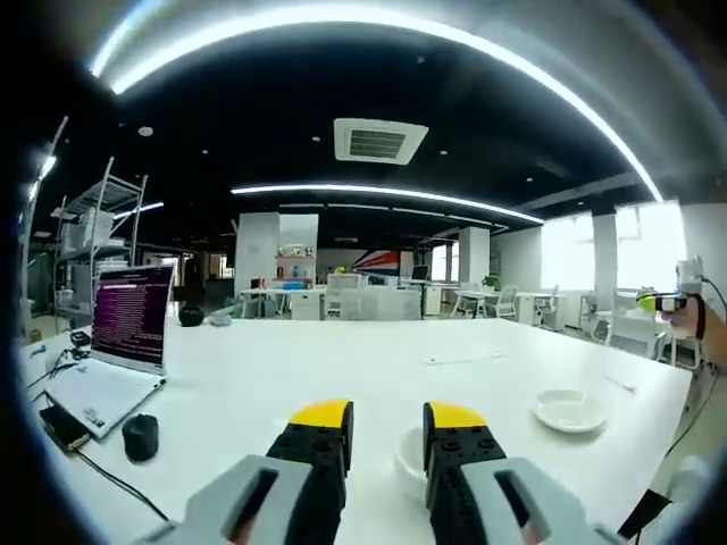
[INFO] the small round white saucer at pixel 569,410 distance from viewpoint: 29.6 centimeters
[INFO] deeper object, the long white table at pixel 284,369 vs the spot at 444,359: the spot at 444,359
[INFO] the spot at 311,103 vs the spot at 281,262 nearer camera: the spot at 311,103
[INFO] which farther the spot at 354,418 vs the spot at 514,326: the spot at 514,326
